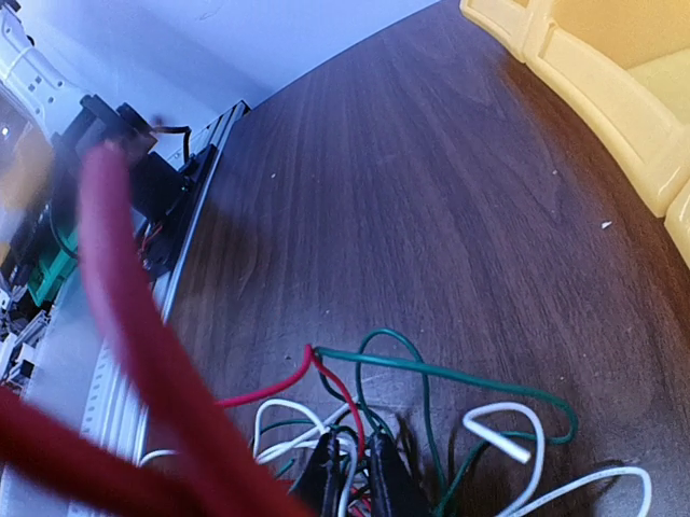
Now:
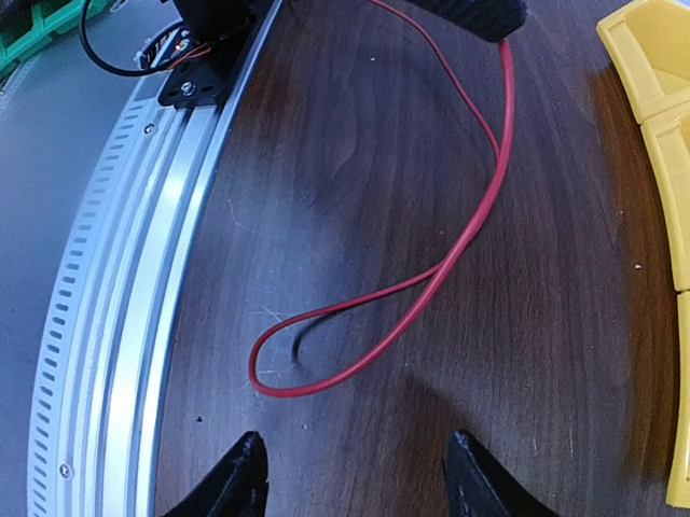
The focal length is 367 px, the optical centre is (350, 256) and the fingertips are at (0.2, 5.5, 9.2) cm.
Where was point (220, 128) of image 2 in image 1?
[170, 289]
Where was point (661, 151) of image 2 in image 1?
[554, 68]
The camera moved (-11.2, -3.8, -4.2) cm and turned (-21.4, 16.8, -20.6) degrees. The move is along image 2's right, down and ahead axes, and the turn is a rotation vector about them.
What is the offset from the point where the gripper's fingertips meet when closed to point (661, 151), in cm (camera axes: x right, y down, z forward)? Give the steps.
Match in image 1: (554, 68)
Lens distortion: too large to triangulate
Depth by eye ≈ 17.0 cm
Right of the camera ≈ 20.1 cm
Down from the camera ≈ -6.8 cm
Offset = (right, down, depth) − fingertips = (20.1, -6.8, 17.0) − (0.2, 5.5, 9.2) = (19.9, -12.3, 7.8) cm
Is that point where the fingertips would close? no
